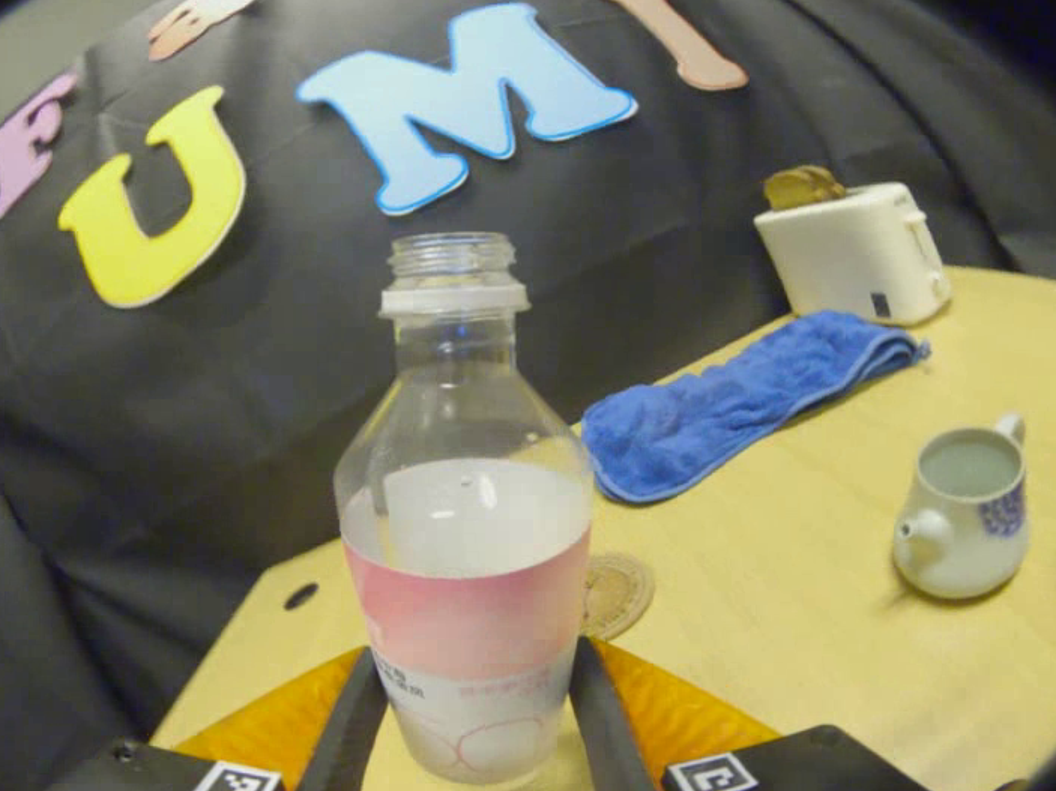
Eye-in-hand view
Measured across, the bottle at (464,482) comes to 58 millimeters.
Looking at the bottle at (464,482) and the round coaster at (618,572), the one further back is the round coaster.
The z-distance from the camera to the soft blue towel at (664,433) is 436 millimeters.
